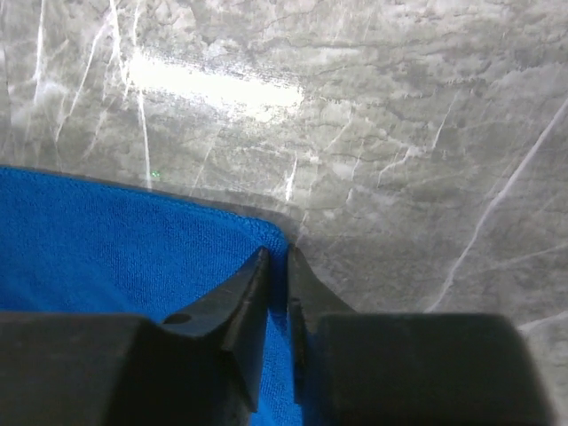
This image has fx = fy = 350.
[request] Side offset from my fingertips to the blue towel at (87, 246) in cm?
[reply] left 9.4 centimetres
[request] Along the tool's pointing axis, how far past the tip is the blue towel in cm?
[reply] around 1.3 centimetres
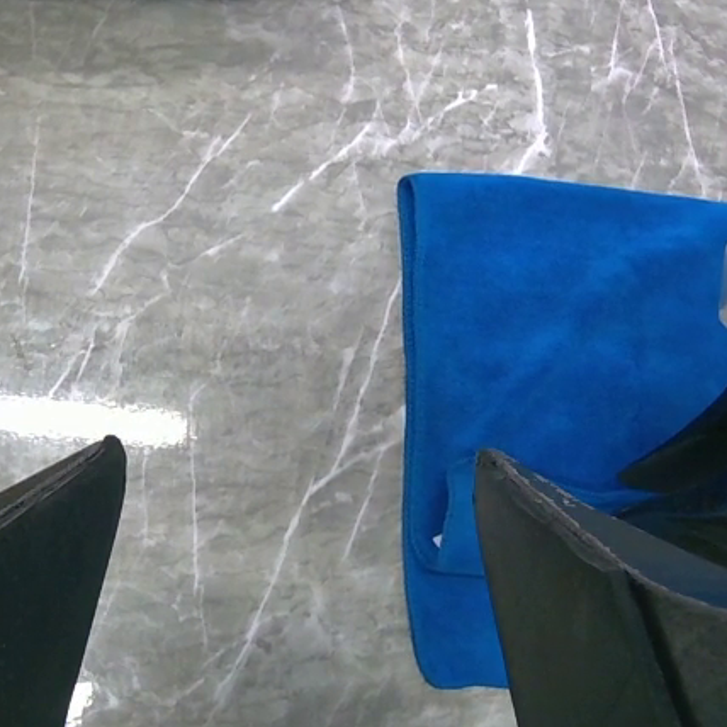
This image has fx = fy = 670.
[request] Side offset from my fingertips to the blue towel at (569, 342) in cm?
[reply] right 14.3 centimetres
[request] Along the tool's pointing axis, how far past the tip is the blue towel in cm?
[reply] around 17.7 centimetres
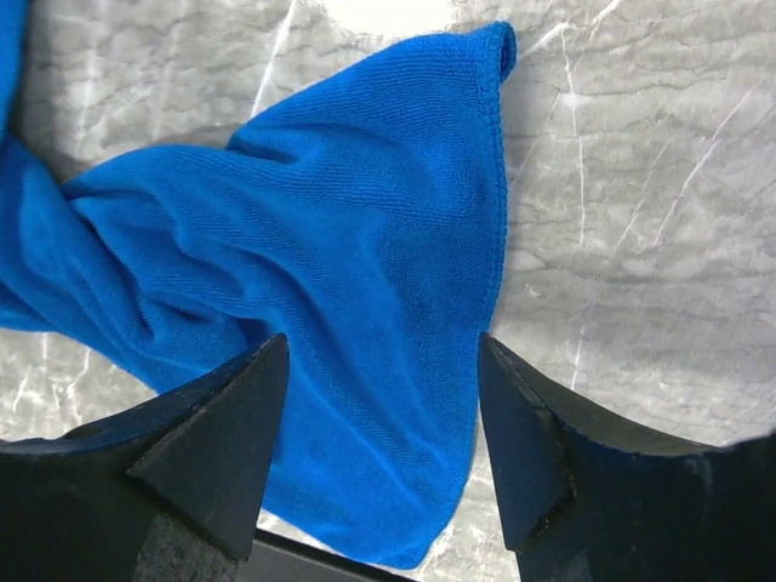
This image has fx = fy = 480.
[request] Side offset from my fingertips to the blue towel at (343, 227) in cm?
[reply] left 1.4 centimetres
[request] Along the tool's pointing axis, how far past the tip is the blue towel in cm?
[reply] around 4.5 centimetres
